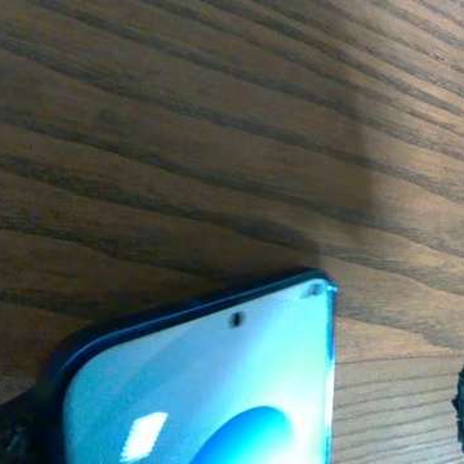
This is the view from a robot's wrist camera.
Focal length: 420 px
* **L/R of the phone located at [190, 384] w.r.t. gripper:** Left
